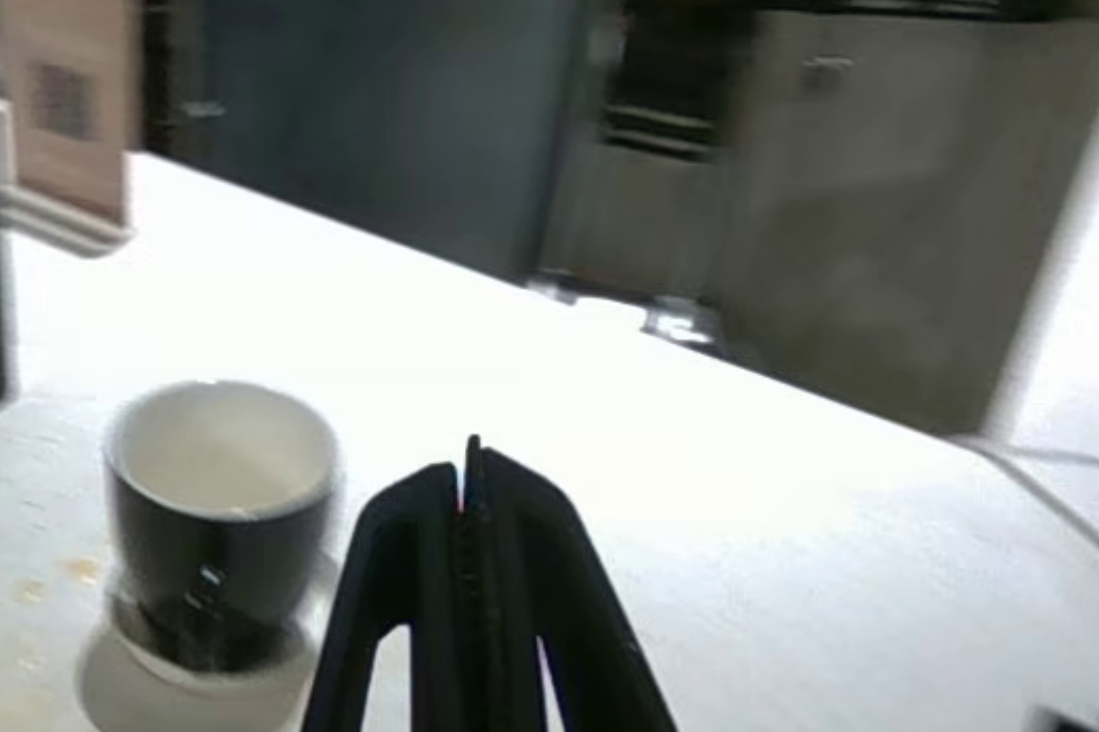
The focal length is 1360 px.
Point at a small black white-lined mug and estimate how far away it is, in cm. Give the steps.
Location: (223, 454)
Edges: (222, 382), (222, 674)
Size in the image = 674 − 382 = 292 px
Physical size ≈ 11.9 cm
Depth = focal length × physical size / size in the image = 1360 × 11.9 / 292 = 55.4 cm
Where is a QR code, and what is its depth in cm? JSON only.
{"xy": [63, 93], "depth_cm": 79.7}
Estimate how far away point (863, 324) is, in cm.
189.9
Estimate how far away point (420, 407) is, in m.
0.72
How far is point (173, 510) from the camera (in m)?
0.49
